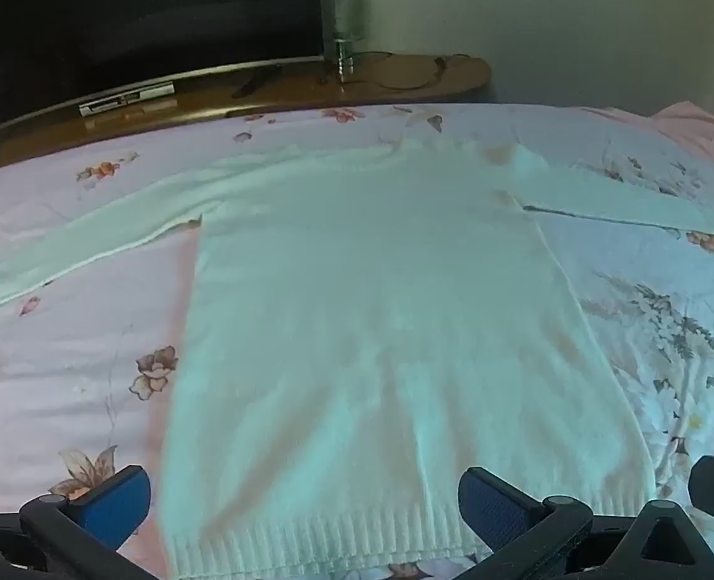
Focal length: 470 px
Question: Depth of the spot at (486, 293) minus depth of the spot at (652, 488)?
Options: 0.149 m | 0.323 m | 0.219 m
Answer: 0.149 m

